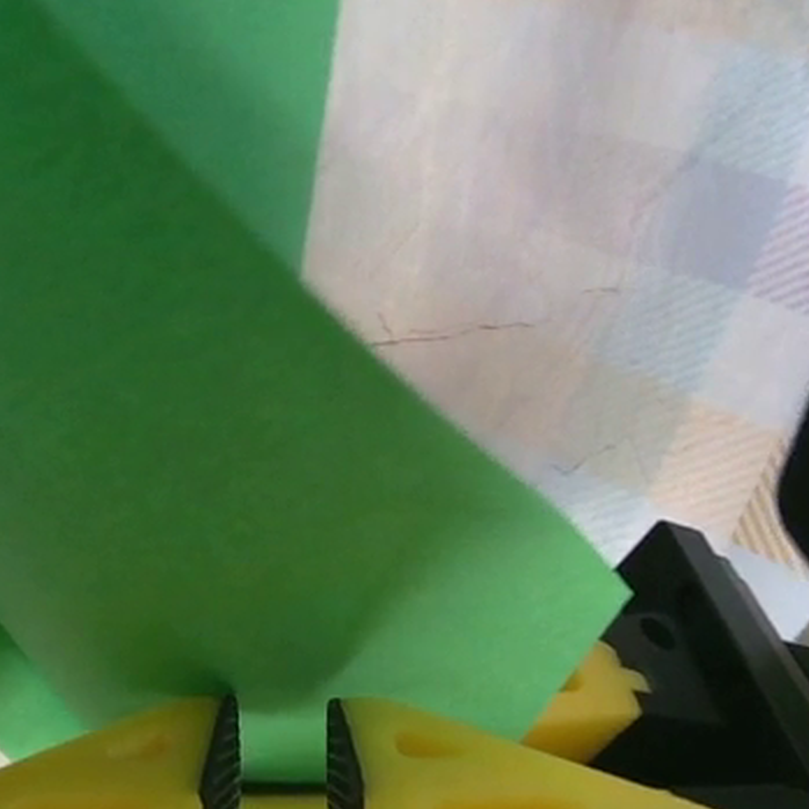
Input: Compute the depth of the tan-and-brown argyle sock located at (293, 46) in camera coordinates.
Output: This image doesn't seem to have a tan-and-brown argyle sock in it.
